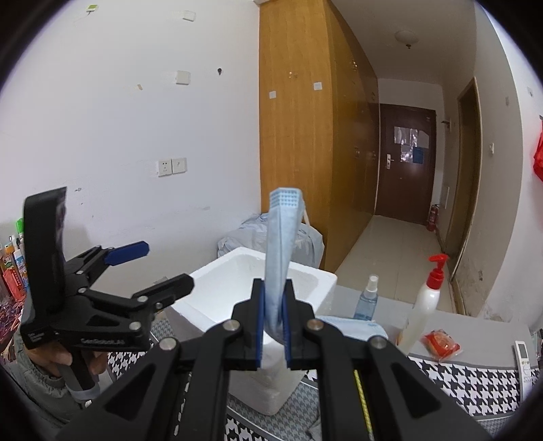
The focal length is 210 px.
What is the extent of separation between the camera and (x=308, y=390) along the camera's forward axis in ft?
0.81

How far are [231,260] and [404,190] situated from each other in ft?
12.07

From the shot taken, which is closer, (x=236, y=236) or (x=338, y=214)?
(x=236, y=236)

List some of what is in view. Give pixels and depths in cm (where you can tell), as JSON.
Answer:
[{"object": "red packet", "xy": [441, 343]}, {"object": "remote", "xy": [524, 363]}, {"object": "light blue face mask", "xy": [280, 244], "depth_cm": 11.1}, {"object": "white pump bottle", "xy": [426, 299], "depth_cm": 23.9}, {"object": "small blue spray bottle", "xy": [367, 300], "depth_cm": 32.6}]

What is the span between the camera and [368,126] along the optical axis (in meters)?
2.11

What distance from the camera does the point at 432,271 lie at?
0.805ft

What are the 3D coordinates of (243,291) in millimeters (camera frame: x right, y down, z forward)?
(-51, 110, 364)

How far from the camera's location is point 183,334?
0.23 metres

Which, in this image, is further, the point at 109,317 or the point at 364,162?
the point at 364,162

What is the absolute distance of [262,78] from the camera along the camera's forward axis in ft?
4.25

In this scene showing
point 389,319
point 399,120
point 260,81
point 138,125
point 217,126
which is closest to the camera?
point 389,319

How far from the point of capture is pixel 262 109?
1.40m

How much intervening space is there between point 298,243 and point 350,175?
2.777ft

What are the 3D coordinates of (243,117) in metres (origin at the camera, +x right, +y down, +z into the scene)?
(-0.201, -0.804, 1.315)

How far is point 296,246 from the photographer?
1.27 meters

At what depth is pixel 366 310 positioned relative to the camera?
0.33 meters

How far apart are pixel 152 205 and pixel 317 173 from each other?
1.03m

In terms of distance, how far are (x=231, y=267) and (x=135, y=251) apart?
0.16 m
